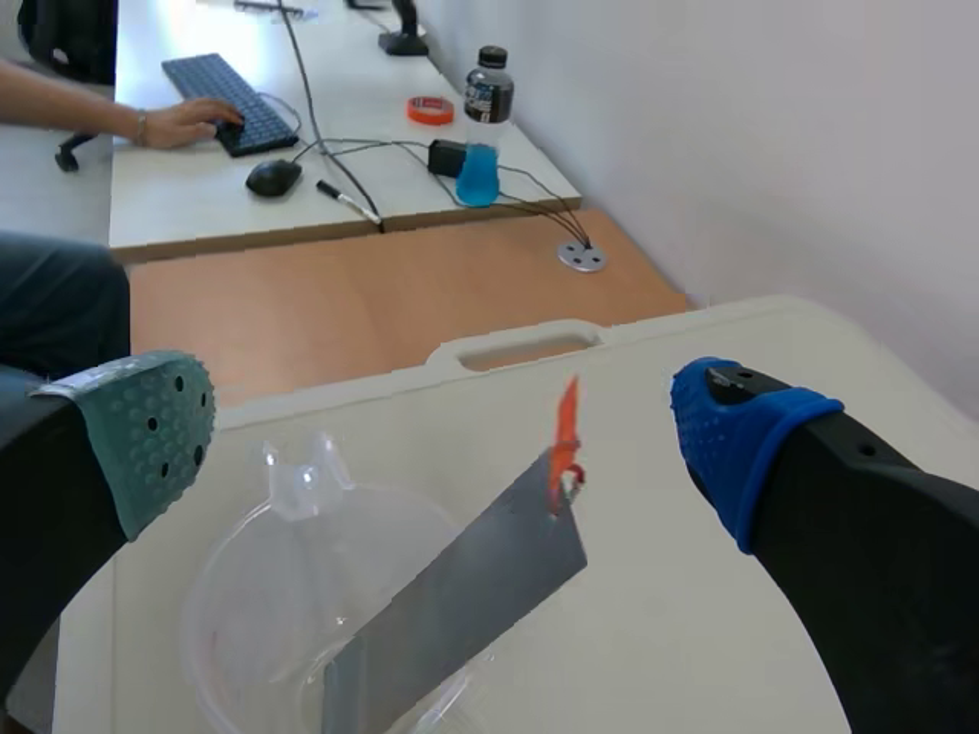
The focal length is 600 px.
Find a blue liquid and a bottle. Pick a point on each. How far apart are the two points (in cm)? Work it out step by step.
Blue liquid: pixel (478, 184), depth: about 91.4 cm
Bottle: pixel (487, 83), depth: about 80.0 cm
Gap across the image: about 10.4 cm
Depth gap = 91.4 - 80.0 = 11.4 cm
Total distance = sqrt(gap across the image^2 + depth gap^2) = sqrt(10.4^2 + 11.4^2) = 15.4 cm
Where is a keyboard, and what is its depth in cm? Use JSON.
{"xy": [205, 75], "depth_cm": 110.7}
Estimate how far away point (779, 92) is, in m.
0.65
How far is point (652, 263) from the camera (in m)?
0.90
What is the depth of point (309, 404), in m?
0.35
